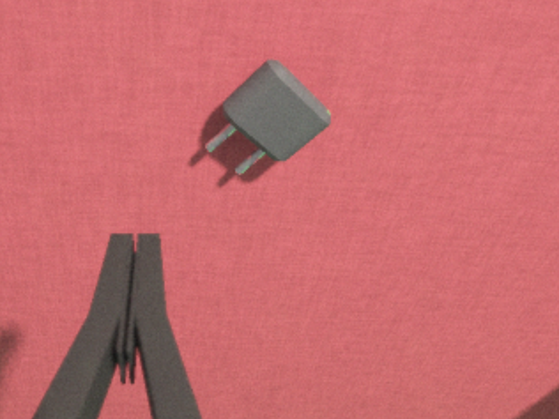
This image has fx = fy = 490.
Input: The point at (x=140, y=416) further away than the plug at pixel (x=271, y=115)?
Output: Yes.
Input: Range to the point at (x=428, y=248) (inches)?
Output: 11.7 inches.
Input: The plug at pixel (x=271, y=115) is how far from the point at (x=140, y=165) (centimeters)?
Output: 6.8 centimeters.
